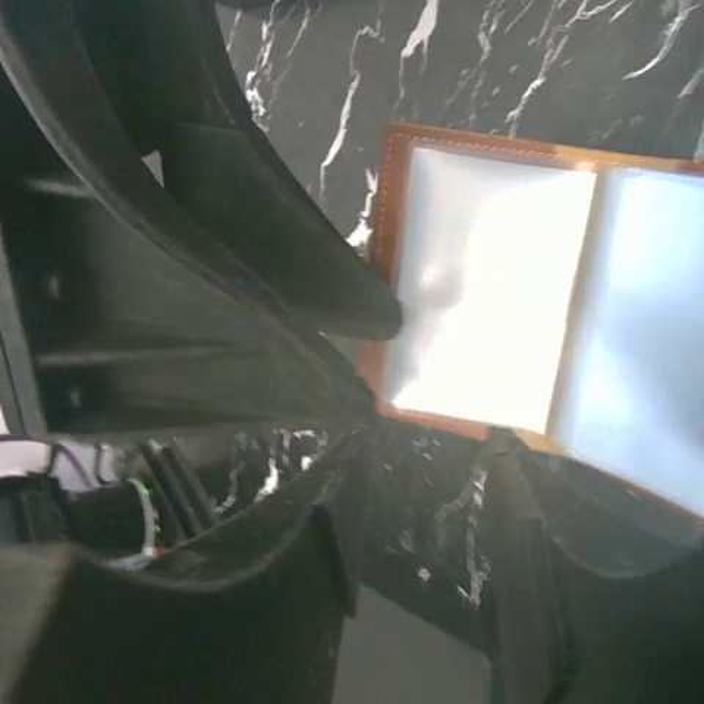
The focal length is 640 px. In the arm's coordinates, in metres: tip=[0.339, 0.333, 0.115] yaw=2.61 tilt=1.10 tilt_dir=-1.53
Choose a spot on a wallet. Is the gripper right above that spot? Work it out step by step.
Wallet: pixel (634, 292)
Spot straight below the gripper: (596, 406)
Error right in the picture ≈ 0.015 m
Error up in the picture ≈ 0.037 m
Picture right, in the arm's axes = (cos(yaw), sin(yaw)) = (cos(2.61), sin(2.61)) = (-0.862, 0.507)
Picture up, in the arm's axes = (-sin(yaw), cos(yaw)) = (-0.507, -0.862)
Move = error right · picture right + error up · picture up = 0.015 · (-0.862, 0.507) + 0.037 · (-0.507, -0.862) = (-0.032, -0.024) m
Goal = tip + move = (0.339, 0.333) + (-0.032, -0.024) = (0.307, 0.309) m
Length of the move = √((-0.032)² + (-0.024)²) = 0.040 m
Lined up (within 0.02 m)? 0.040 ≥ 0.02, so no
